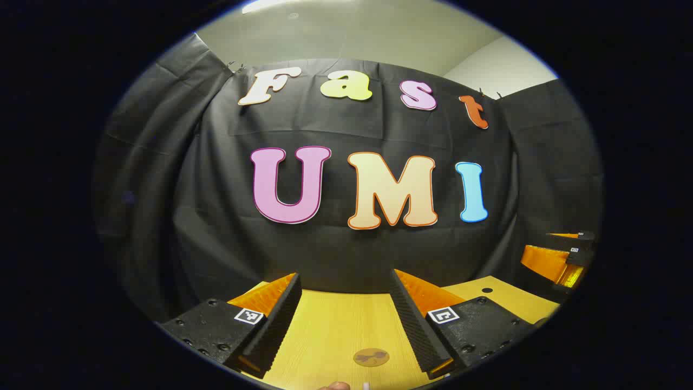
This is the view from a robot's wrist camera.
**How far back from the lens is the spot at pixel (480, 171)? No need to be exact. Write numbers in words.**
seventy-one centimetres

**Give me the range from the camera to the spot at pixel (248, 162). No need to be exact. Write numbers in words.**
sixty-eight centimetres

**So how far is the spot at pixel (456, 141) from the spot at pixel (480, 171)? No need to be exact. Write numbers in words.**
twenty-three centimetres

